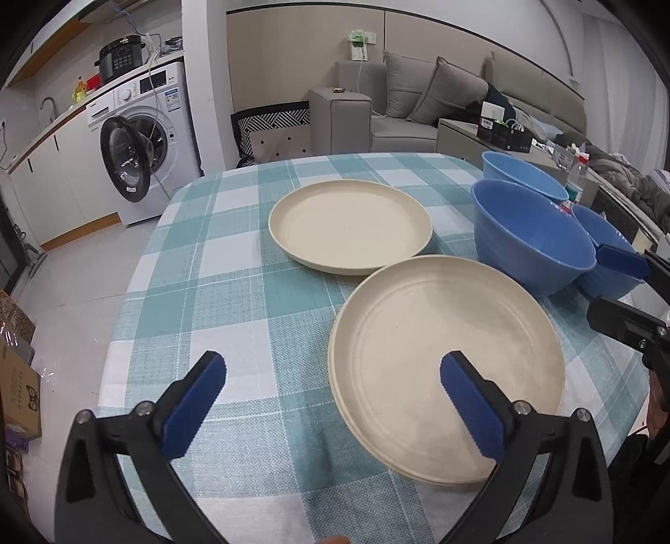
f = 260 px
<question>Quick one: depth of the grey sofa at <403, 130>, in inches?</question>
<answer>About 43.1 in.</answer>
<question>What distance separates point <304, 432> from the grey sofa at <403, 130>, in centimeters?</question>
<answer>Around 131.5 cm, point to point.</answer>
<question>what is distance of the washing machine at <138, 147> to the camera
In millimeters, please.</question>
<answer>It's about 750 mm away.</answer>
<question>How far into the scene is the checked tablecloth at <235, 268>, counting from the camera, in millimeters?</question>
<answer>Around 275 mm.</answer>
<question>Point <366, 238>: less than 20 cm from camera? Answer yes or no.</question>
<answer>no</answer>
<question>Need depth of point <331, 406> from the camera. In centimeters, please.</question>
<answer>The depth is 17.1 cm.</answer>
